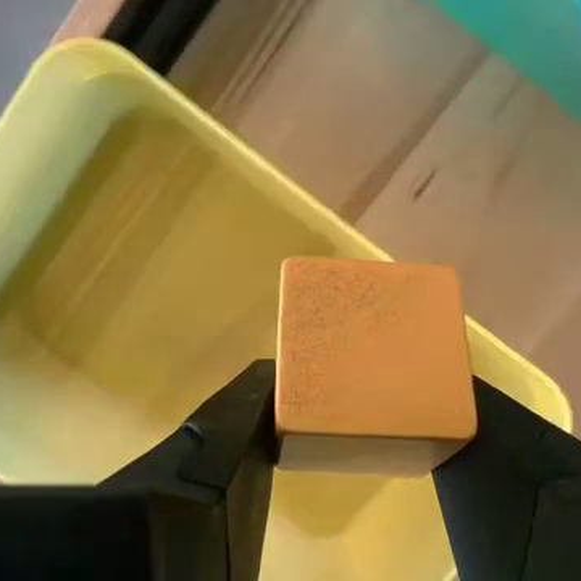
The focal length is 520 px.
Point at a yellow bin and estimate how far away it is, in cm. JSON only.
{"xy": [76, 313], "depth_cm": 21.8}
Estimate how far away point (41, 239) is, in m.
0.20
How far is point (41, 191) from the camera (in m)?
0.18
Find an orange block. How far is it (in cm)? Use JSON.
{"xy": [373, 373], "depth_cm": 7.9}
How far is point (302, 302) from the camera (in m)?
0.08
